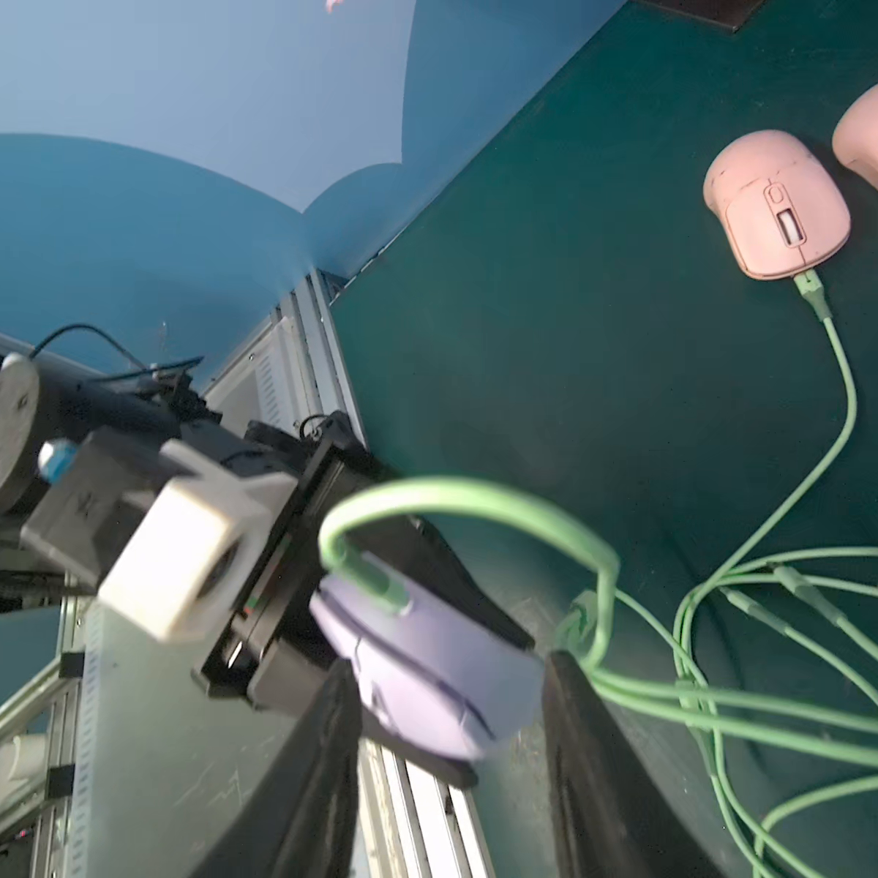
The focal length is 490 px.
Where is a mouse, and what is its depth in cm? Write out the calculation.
Position in the image: (773, 196)
Edges: (740, 137), (810, 267)
Size in the image = √((810 − 740)² + (267 − 137)²) = 148 px
True size ≈ 9.2 cm
Depth = focal length × true size / size in the image = 490 × 9.2 / 148 = 30.5 cm
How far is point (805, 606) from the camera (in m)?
0.25
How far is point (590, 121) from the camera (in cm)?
45.4
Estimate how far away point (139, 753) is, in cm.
51.9
